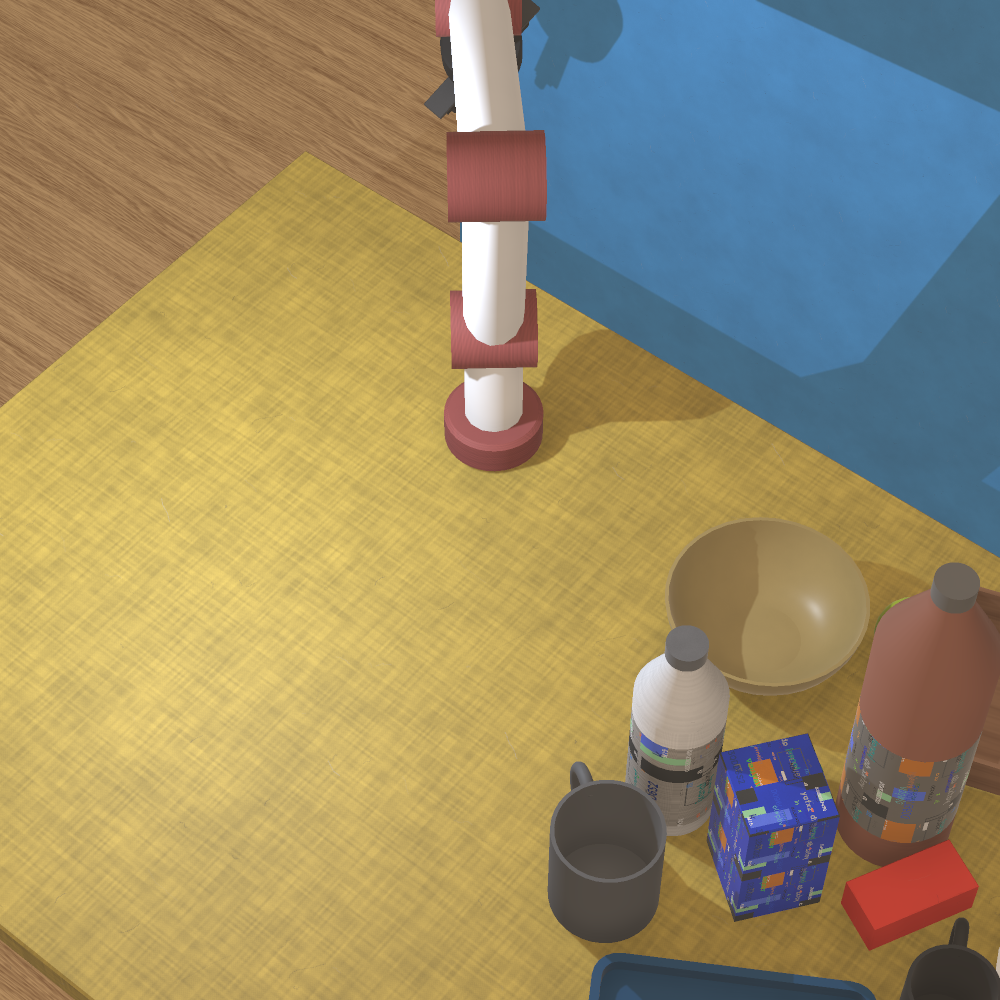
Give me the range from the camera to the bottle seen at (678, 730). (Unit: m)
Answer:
That's 1.65 meters.
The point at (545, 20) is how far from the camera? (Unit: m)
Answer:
The depth is 2.25 meters.
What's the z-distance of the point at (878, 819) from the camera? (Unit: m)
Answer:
The camera is 1.71 meters from the point at (878, 819).
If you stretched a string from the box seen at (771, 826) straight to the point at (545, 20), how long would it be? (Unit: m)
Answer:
I'd say 0.93 meters.
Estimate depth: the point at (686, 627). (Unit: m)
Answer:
It's 1.63 meters away.
